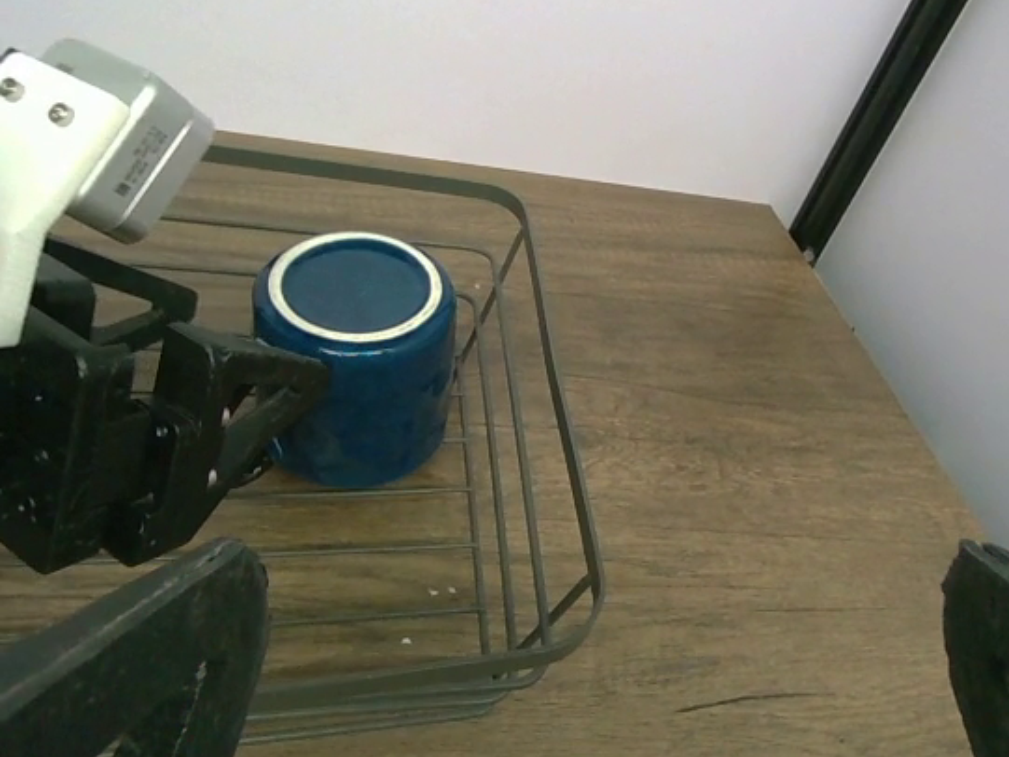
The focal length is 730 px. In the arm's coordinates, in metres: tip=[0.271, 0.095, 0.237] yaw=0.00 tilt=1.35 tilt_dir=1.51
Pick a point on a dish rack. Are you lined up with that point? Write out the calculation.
Dish rack: pixel (429, 593)
Going straight down, the gripper lands: below the image
Gap right in the image ~ -0.025 m
Gap up in the image ~ 0.127 m
Image right, in the arm's axes = (cos(yaw), sin(yaw)) = (cos(0.00), sin(0.00)) = (1.000, 0.000)
Image up, in the arm's axes = (-sin(yaw), cos(yaw)) = (0.000, 1.000)
Move = gap right * image right + gap up * image up = -0.025 * (1.000, 0.000) + 0.127 * (0.000, 1.000) = (-0.025, 0.127) m
Target = tip + move = (0.271, 0.095) + (-0.025, 0.127) = (0.246, 0.222) m
Distance to move = sqrt((-0.025)**2 + 0.127**2) = 0.129 m
Lined up (within 0.02 m)? 0.129 >= 0.02, so no
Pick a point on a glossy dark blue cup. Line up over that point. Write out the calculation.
Glossy dark blue cup: pixel (359, 301)
Going straight down, the gripper lands: below the image
Gap right in the image ~ -0.077 m
Gap up in the image ~ 0.189 m
Image right, in the arm's axes = (cos(yaw), sin(yaw)) = (cos(0.00), sin(0.00)) = (1.000, 0.000)
Image up, in the arm's axes = (-sin(yaw), cos(yaw)) = (0.000, 1.000)
Move = gap right * image right + gap up * image up = -0.077 * (1.000, 0.000) + 0.189 * (0.000, 1.000) = (-0.077, 0.189) m
Target = tip + move = (0.271, 0.095) + (-0.077, 0.189) = (0.194, 0.284) m
Distance to move = sqrt((-0.077)**2 + 0.189**2) = 0.204 m
Lined up to begin with (within 0.02 m)? 0.204 >= 0.02, so no
